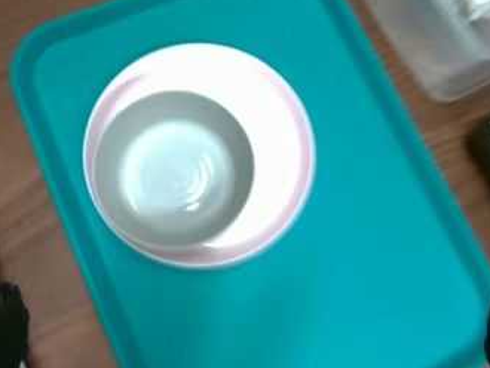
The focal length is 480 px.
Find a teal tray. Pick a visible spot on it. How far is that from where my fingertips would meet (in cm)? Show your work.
Where the fingertips would meet: at (255, 311), depth ≈ 9.5 cm
Teal tray: at (339, 322), depth ≈ 39.6 cm
Ahead = object depth − fingertip depth = 39.6 − 9.5 = 30.1 cm
Right of the fingertips ≈ 6.6 cm
Down from the fingertips ≈ 11.6 cm
Total distance = √(ahead² + right² + down²) = √(30.1² + 6.6² + 11.6²) = 32.9 cm
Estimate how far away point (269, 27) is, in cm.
45.3
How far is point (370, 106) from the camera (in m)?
0.45
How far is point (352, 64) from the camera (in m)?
0.46
